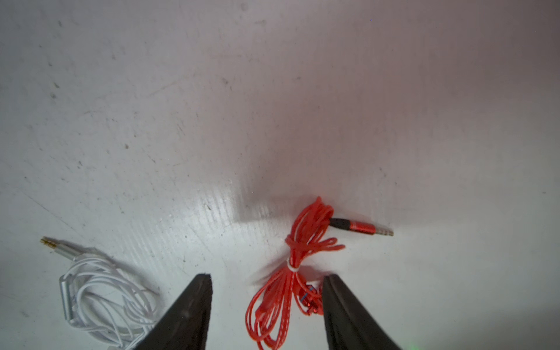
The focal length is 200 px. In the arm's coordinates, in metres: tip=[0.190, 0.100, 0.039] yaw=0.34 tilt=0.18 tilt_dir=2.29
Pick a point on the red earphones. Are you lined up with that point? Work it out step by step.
Red earphones: pixel (290, 272)
Spot straight below the gripper: (275, 239)
Gap right in the image ≈ 0.010 m
Gap up in the image ≈ -0.016 m
Image right, in the arm's axes = (cos(yaw), sin(yaw)) = (cos(0.34), sin(0.34)) = (0.943, 0.333)
Image up, in the arm's axes = (-sin(yaw), cos(yaw)) = (-0.333, 0.943)
Move = gap right * image right + gap up * image up = 0.010 * (0.943, 0.333) + (-0.016) * (-0.333, 0.943) = (0.015, -0.012) m
Target = tip + move = (0.190, 0.100) + (0.015, -0.012) = (0.205, 0.088) m
Distance to move = sqrt(0.015^2 + (-0.012)^2) = 0.019 m
Lined up (within 0.02 m)? 0.019 < 0.02, so yes
